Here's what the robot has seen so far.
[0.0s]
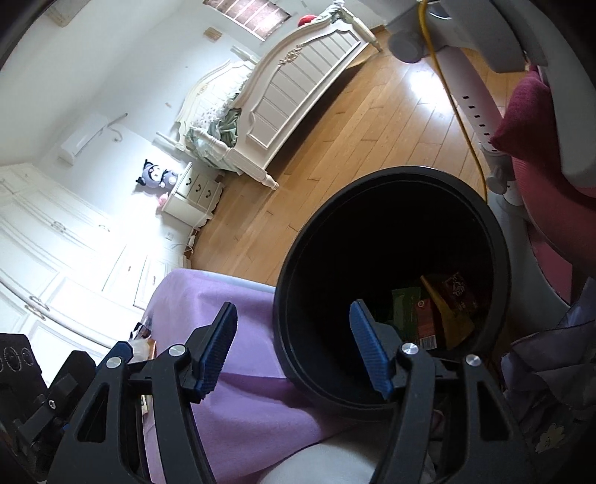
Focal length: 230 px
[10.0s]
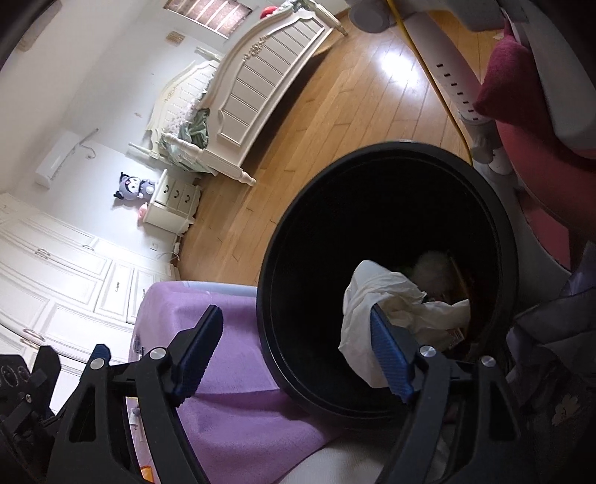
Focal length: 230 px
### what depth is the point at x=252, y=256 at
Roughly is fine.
4 feet

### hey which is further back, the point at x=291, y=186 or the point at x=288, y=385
the point at x=291, y=186

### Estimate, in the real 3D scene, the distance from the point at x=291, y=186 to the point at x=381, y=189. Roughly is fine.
3 feet

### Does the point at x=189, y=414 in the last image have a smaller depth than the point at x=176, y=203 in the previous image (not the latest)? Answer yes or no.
yes

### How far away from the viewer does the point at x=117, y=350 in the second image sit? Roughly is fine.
3 feet

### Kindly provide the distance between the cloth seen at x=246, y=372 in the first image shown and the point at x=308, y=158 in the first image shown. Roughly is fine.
5 feet

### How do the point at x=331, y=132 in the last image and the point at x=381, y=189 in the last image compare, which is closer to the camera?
the point at x=381, y=189 in the last image

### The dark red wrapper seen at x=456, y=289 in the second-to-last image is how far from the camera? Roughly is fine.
1 foot

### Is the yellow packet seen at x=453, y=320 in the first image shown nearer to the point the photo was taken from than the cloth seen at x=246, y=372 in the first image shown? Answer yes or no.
no

